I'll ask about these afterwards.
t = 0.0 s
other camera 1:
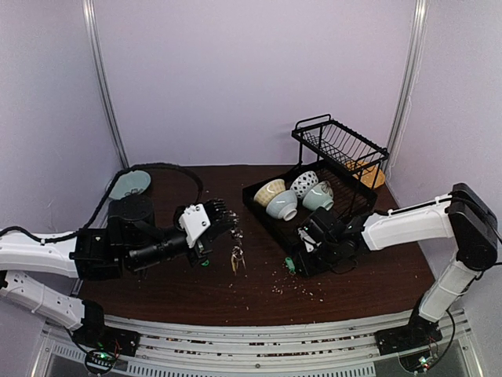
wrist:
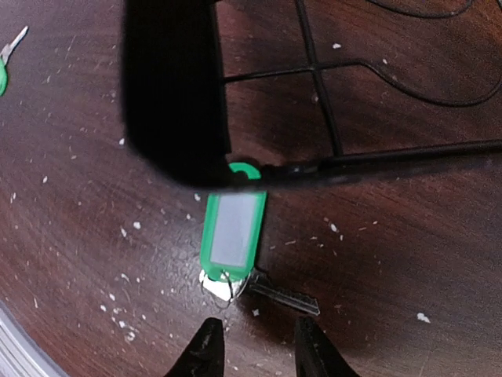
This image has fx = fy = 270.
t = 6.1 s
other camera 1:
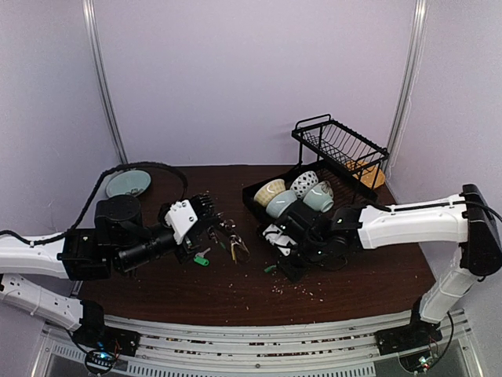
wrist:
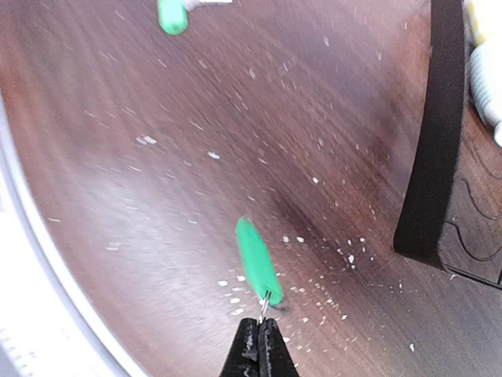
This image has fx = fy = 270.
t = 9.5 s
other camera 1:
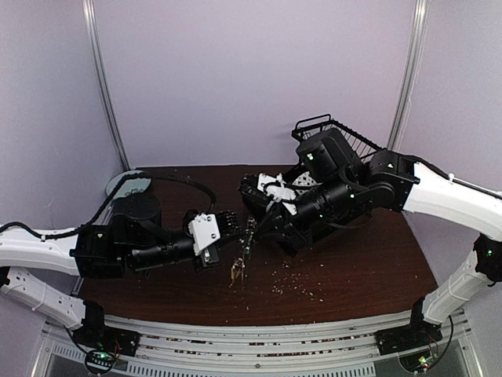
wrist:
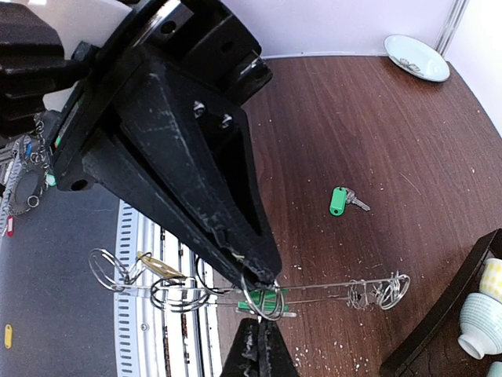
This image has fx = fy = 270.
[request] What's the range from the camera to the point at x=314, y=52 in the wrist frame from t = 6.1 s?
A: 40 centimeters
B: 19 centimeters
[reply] B: 19 centimeters
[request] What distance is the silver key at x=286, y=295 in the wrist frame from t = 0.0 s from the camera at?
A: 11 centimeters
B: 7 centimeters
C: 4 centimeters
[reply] A: 11 centimeters
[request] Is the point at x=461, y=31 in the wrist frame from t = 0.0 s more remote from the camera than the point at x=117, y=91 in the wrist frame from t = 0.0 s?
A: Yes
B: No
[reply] B: No
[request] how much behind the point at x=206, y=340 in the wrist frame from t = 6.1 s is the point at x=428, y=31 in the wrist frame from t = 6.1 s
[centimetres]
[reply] 3 centimeters
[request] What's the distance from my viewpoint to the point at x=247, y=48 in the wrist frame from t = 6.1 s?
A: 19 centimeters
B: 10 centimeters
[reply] A: 19 centimeters
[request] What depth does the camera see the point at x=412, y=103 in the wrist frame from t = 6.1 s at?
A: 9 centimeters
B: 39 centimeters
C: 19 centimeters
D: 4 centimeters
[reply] C: 19 centimeters
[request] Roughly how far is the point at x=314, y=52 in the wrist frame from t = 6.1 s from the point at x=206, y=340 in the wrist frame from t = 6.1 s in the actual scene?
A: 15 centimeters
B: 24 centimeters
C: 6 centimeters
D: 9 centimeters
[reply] B: 24 centimeters
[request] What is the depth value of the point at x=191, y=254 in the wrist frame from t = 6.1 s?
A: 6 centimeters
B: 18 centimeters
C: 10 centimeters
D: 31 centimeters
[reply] B: 18 centimeters
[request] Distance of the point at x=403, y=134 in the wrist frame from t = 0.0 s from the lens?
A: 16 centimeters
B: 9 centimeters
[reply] B: 9 centimeters
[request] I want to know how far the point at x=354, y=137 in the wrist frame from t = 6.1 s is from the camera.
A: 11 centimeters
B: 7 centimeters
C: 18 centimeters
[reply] C: 18 centimeters
